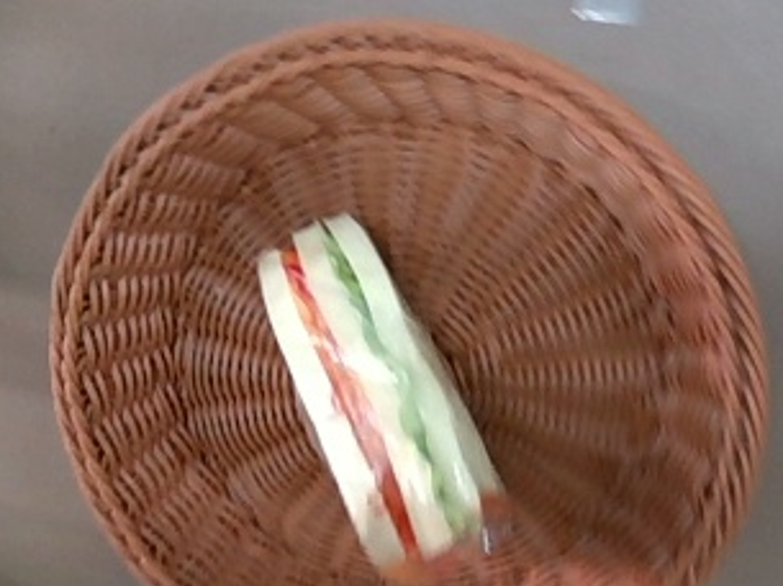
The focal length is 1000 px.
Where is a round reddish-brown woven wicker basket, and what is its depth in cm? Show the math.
Location: (560, 253)
Opposite edges: (83, 204), (735, 530)
Span in the image = sqrt((735 - 83)^2 + (530 - 204)^2) = 729 px
Physical span ≈ 29.3 cm
Distance from the camera = focal length * physical span / span in the image = 1000 * 29.3 / 729 = 40.2 cm
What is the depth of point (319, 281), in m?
0.399
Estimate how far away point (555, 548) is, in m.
0.458
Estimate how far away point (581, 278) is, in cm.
42.5
